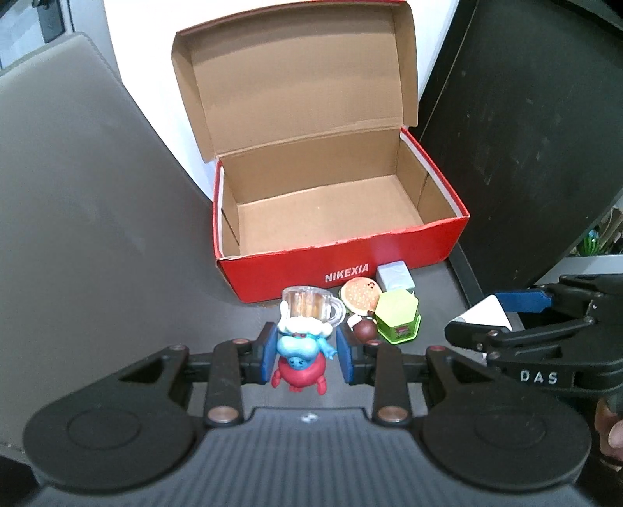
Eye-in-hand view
From the camera, how far is point 156,282? Answer: Looks like 249 millimeters.
Ranking point 333,369 and point 148,250 by distance from the camera, which comes out farther? Answer: Point 333,369 is deeper.
distance from camera to point 389,163? Answer: Close to 460 millimeters.
